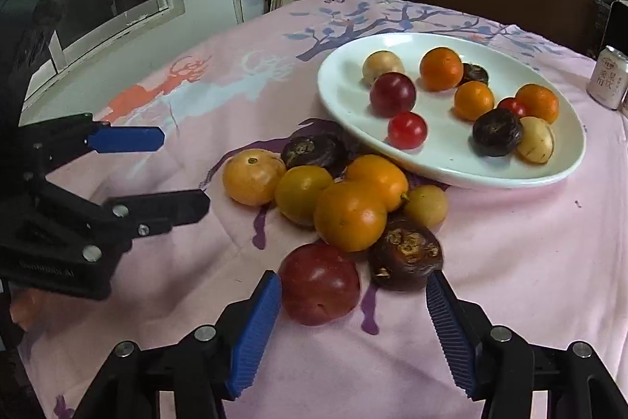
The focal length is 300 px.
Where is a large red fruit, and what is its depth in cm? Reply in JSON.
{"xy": [319, 283], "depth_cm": 12.4}
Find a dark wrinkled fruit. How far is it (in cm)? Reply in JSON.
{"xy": [405, 255], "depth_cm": 15.0}
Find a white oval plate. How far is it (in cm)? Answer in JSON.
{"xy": [564, 157], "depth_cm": 19.4}
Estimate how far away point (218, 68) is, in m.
0.329
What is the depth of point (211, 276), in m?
0.159
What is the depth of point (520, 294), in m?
0.152
